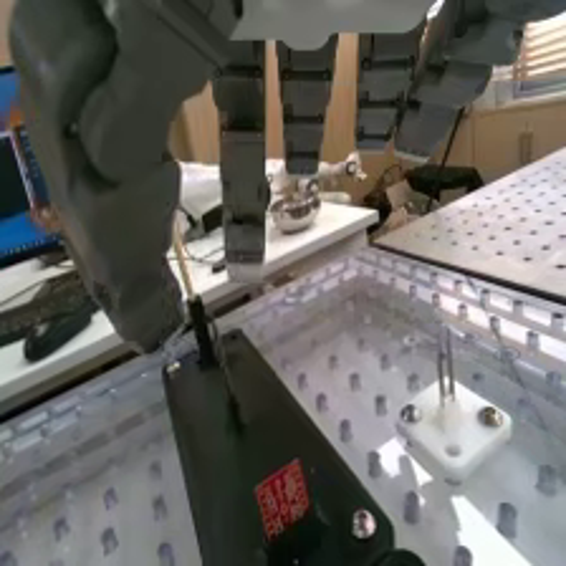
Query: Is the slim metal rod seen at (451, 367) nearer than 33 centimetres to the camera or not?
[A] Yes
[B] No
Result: [A]
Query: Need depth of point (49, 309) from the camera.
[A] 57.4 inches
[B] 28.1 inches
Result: [B]
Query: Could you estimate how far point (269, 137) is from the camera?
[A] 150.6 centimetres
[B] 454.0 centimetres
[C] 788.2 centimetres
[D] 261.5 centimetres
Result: [D]
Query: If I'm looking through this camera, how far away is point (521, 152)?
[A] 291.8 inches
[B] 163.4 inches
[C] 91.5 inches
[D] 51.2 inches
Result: [C]
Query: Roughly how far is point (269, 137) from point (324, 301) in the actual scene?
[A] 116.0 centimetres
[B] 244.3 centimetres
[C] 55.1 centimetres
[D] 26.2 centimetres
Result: [B]
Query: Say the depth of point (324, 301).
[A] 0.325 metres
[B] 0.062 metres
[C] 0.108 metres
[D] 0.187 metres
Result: [A]
